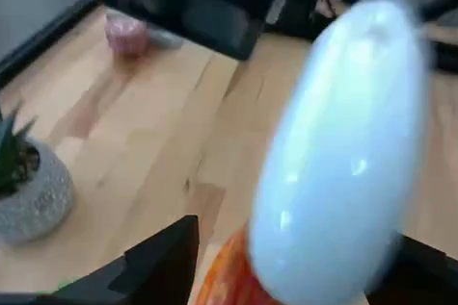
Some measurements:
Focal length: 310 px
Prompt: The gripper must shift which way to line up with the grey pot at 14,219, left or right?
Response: left

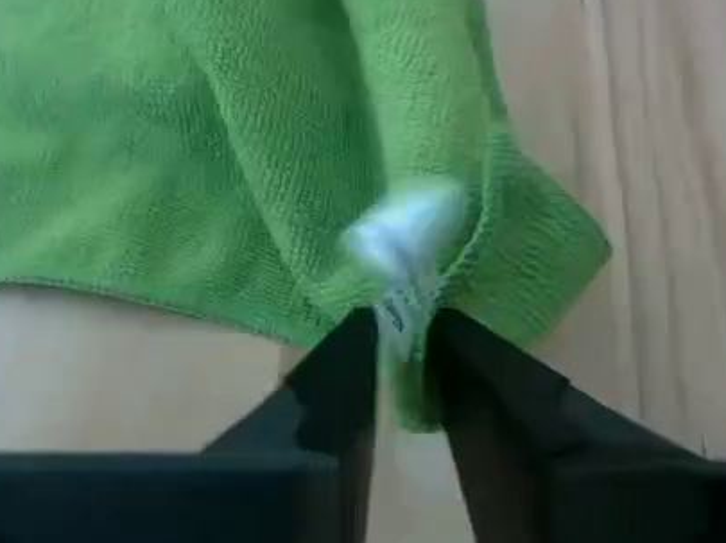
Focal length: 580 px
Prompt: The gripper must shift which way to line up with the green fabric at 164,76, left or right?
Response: left

